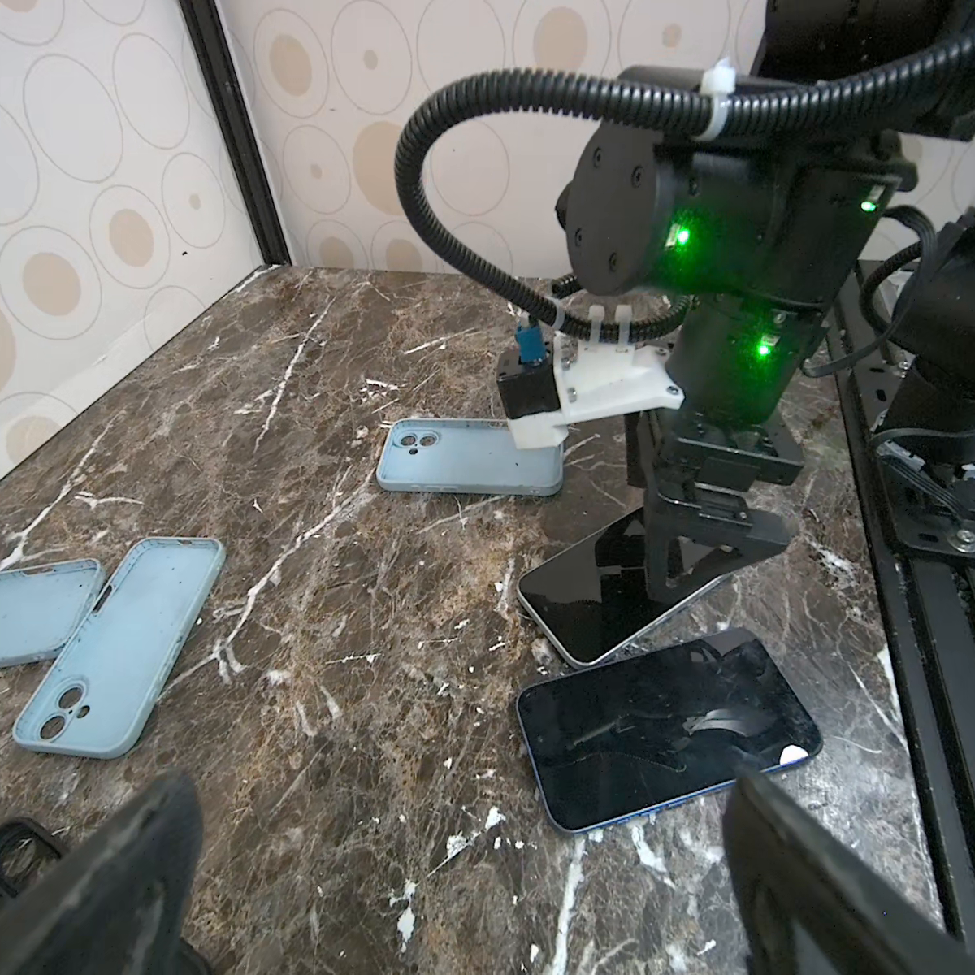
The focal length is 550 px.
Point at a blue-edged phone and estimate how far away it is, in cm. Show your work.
Pixel: (669, 734)
Endpoints: (531, 767), (790, 687)
Size in the image = √((790 − 531)² + (767 − 687)²) = 271 px
True size ≈ 14.6 cm
Depth = focal length × true size ÷ size in the image = 550 × 14.6 ÷ 271 = 29.6 cm
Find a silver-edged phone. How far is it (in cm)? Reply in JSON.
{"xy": [613, 582], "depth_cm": 35.2}
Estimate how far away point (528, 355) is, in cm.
28.5
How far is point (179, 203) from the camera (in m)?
0.69
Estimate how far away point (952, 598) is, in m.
0.32
